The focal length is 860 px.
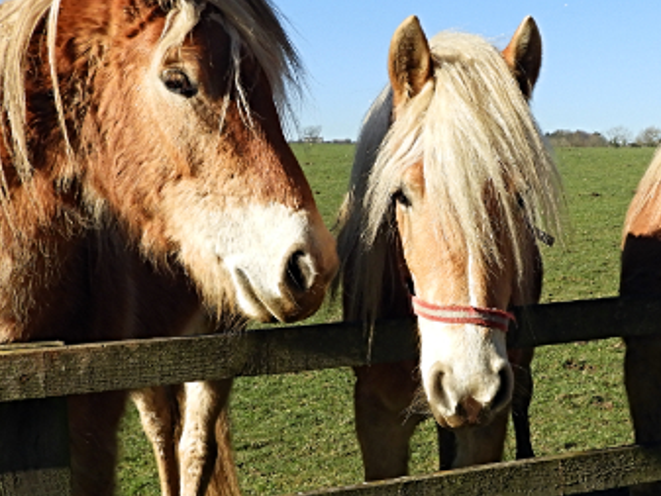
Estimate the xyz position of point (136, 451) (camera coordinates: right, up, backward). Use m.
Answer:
(-1.41, -1.51, -6.63)

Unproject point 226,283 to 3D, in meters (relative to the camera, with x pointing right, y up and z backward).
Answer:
(-0.25, -0.09, -2.19)

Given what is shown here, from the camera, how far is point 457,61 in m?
2.68

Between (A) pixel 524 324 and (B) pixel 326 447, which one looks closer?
(A) pixel 524 324

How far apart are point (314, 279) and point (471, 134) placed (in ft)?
2.31

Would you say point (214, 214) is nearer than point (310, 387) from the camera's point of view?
Yes

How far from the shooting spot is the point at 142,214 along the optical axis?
236 centimetres

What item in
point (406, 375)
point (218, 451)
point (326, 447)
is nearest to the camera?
point (406, 375)

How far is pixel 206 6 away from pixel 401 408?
155cm

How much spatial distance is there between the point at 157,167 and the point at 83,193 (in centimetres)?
29

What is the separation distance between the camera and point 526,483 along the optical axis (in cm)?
241

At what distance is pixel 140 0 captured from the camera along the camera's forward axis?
2.29 metres

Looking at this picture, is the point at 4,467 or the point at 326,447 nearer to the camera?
the point at 4,467

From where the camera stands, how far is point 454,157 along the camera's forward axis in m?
2.39

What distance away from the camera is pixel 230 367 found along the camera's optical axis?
2.20 meters

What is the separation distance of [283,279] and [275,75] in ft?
2.08

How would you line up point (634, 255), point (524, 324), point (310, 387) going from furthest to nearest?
1. point (310, 387)
2. point (634, 255)
3. point (524, 324)

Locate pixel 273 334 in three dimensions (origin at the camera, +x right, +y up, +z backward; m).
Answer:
(-0.14, -0.22, -2.22)

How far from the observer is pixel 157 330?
3292mm

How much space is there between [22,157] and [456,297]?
1.18 meters

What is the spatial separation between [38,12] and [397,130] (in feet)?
3.35

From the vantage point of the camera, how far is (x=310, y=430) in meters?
6.89

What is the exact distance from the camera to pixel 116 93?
2329 millimetres
